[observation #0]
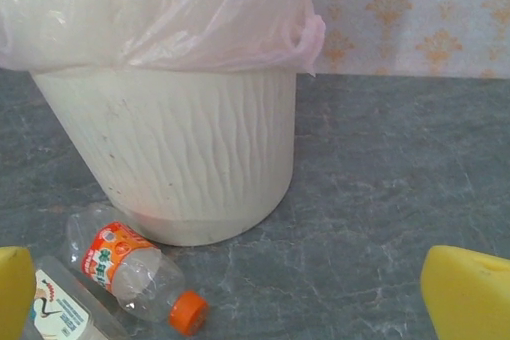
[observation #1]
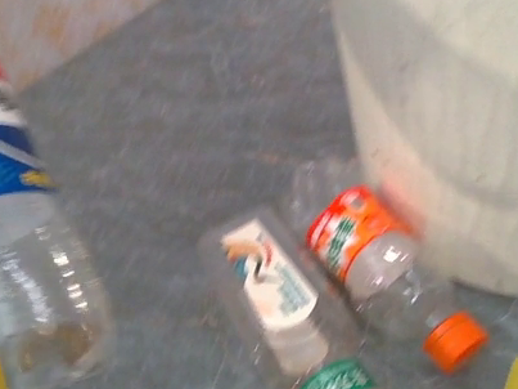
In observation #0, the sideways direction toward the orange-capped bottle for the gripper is left.
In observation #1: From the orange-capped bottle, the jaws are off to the left as seen in the photo.
